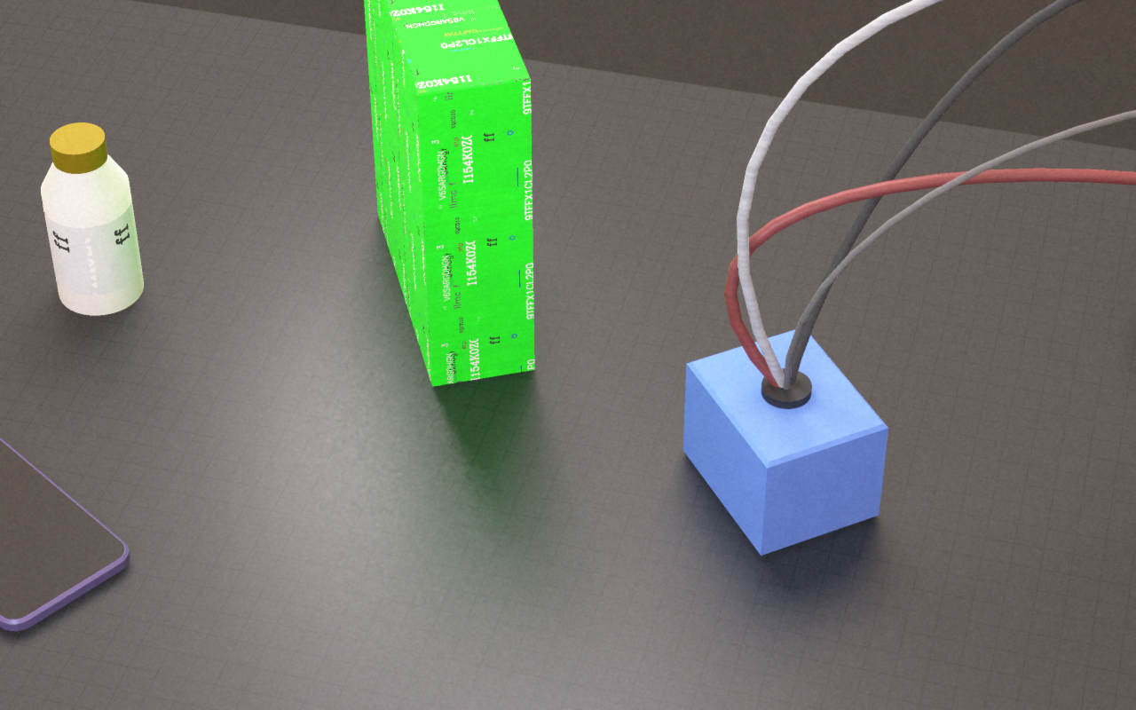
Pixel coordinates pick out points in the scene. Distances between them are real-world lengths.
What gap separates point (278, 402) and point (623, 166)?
0.946ft

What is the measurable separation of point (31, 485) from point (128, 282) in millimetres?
160

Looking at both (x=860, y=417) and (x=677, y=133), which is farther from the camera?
(x=677, y=133)

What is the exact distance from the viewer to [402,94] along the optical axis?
128.2 cm

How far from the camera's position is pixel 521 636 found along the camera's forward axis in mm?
1214

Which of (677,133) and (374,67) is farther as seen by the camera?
(677,133)

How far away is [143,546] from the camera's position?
1.262m

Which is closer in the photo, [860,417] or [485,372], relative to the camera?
[860,417]

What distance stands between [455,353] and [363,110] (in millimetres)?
269

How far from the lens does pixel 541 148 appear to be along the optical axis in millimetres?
1523

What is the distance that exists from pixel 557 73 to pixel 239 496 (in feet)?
1.388

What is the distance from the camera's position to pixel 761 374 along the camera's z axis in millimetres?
1264

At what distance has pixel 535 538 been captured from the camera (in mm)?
1266

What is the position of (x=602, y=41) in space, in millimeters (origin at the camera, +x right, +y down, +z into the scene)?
(40, -365, 2877)

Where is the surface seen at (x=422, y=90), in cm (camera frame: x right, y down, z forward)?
(-7.3, -13.1, 123.0)

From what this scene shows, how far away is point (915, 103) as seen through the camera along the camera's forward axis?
2.781m

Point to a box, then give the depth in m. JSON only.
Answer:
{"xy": [455, 180], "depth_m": 1.268}

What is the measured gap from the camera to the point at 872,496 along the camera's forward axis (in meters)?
1.264
